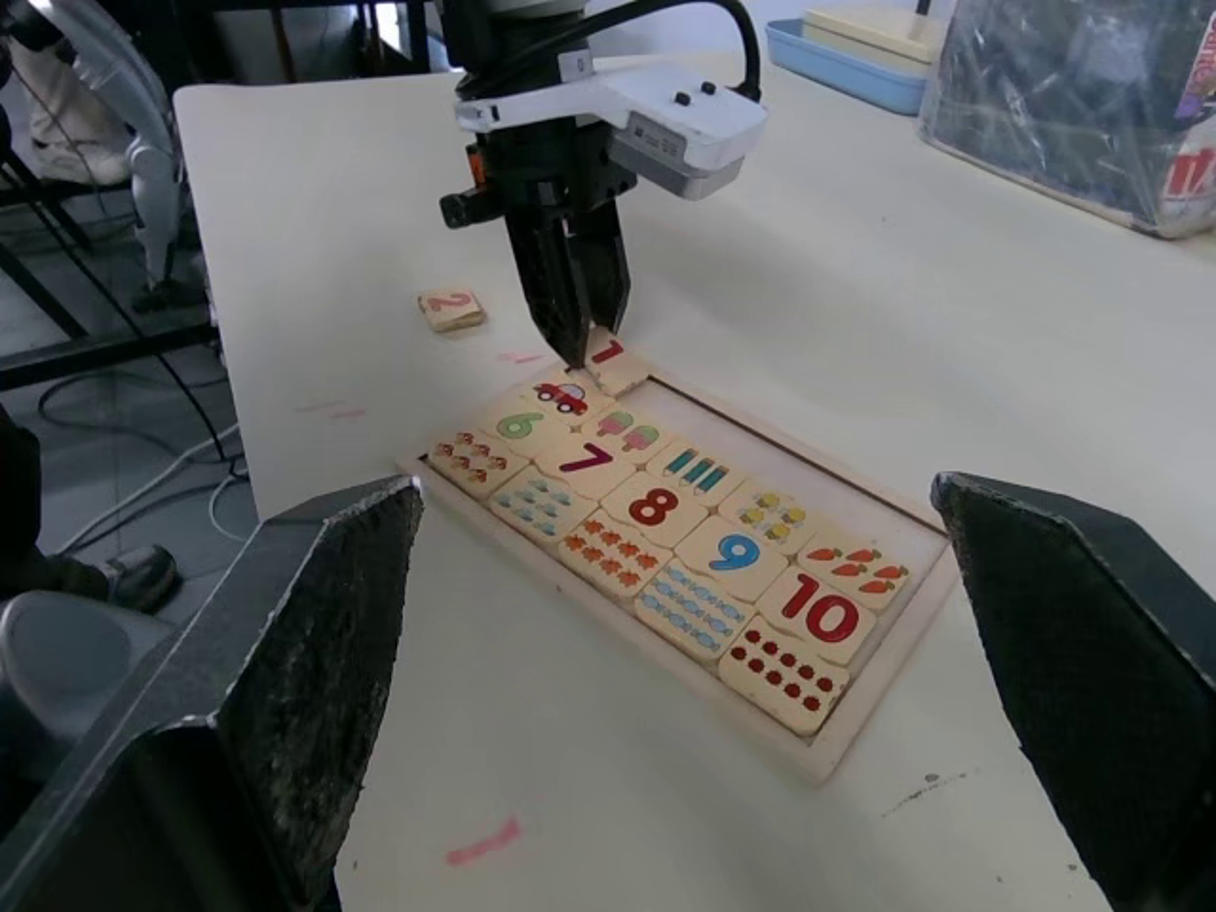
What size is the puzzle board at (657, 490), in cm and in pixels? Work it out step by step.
Physical span ≈ 19.4 cm
Opposite edges: (518, 389), (899, 665)
Apparent span = √((899 - 518)² + (665 - 389)²) = 470 px
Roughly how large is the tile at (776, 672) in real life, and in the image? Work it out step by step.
Physical span ≈ 3.6 cm
Opposite edges: (734, 644), (832, 709)
Apparent span = √((832 - 734)² + (709 - 644)²) = 118 px
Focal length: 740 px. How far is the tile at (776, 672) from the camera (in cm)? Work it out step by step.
Distance from the camera = focal length · physical span / apparent span = 740 · 3.6 / 118 = 22.6 cm
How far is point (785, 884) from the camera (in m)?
0.188
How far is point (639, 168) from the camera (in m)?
0.262
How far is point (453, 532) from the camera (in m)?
0.275
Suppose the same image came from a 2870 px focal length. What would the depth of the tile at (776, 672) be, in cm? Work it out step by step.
Distance from the camera = focal length · physical span / apparent span = 2870 · 3.6 / 118 = 87.6 cm
